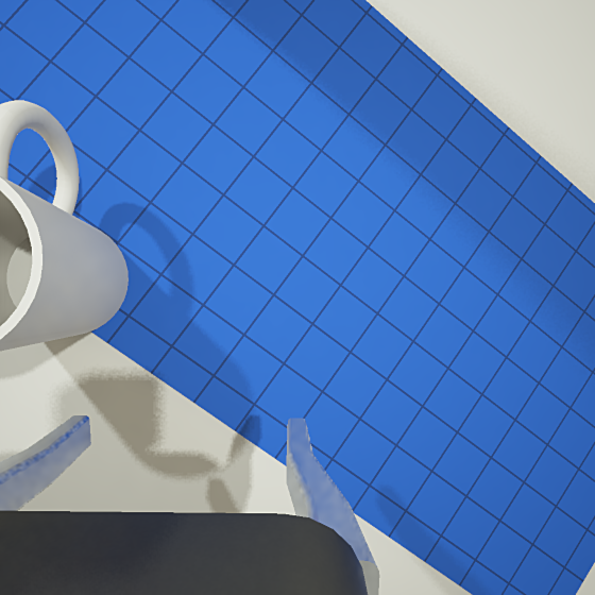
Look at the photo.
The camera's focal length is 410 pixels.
- the mug seen at (62, 247) distance from lens: 6 inches
- the spot at (558, 253) distance from lens: 11 inches
- the spot at (565, 427) distance from lens: 11 inches
- the spot at (39, 61) distance from lens: 9 inches
- the spot at (283, 20) distance from lens: 10 inches
- the spot at (512, 21) distance from lens: 11 inches
